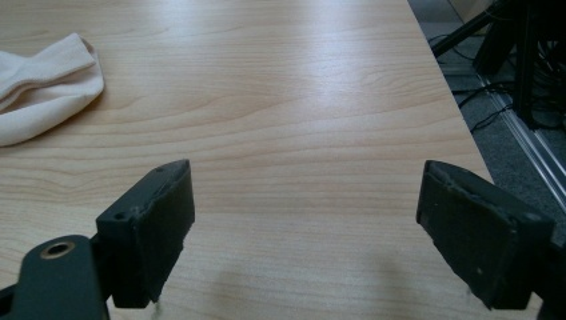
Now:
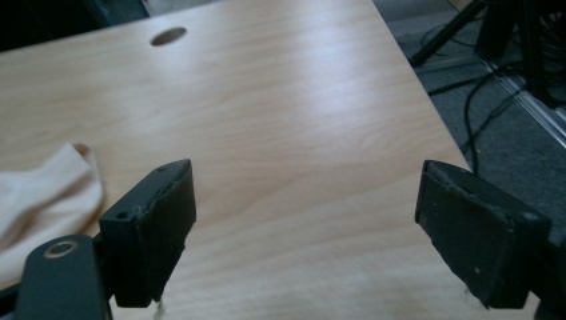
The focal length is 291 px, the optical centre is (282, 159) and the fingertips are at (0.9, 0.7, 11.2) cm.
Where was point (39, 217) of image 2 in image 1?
[36, 94]
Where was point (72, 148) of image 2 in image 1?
[78, 37]
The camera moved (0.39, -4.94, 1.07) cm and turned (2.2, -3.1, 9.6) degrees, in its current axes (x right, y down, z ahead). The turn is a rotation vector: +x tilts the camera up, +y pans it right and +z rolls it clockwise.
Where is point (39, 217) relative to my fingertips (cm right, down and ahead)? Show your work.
Same point in image 1: (36, 94)
Lens distortion: small
With the camera's turn undone = (36, 94) rotated by (-2.2, 3.1, -9.6) degrees = (57, 147)
Parallax in y = 147 - 217 = -70 px
Pixels from centre = 147 - 159 = -12 px
Depth = (focal length * move down - pixels from centre * move ahead) / parallax = (291 * (-4.94) - (-12) * 1.07) / (-70) = (-1437.54 - (-12.84)) / (-70) = -1424.7 / (-70) = 20.4 cm
Right of the camera: about -17.2 cm
Down from the camera: about 4.1 cm
Offset = (right, down, depth) - fingertips = (-17.2, 4.1, 20.4) - (0.9, 0.7, 11.2) = (-18.1, 3.4, 9.2) cm
Between the fingers? no
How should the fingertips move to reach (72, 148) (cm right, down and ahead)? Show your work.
Same point in image 1: (78, 37)
Lens distortion: small
With the camera's turn undone = (78, 37) rotated by (-2.2, 3.1, -9.6) degrees = (87, 87)
Parallax in y = 87 - 148 = -61 px
Pixels from centre = 87 - 159 = -72 px
Depth = (focal length * move down - pixels from centre * move ahead) / parallax = (291 * (-4.94) - (-72) * 1.07) / (-61) = (-1437.54 - (-77.04)) / (-61) = -1360.5 / (-61) = 22.3 cm
Right of the camera = (x - centre x) * depth / focal length = (72 - 282) * 22.3 / 291 = -16.1 cm
Down from the camera = (y - centre y) * depth / focal length = (148 - 159) * 22.3 / 291 = -0.8 cm
Offset = (right, down, depth) - fingertips = (-16.1, -0.8, 22.3) - (0.9, 0.7, 11.2) = (-17.0, -1.5, 11.1) cm
Between the fingers? no
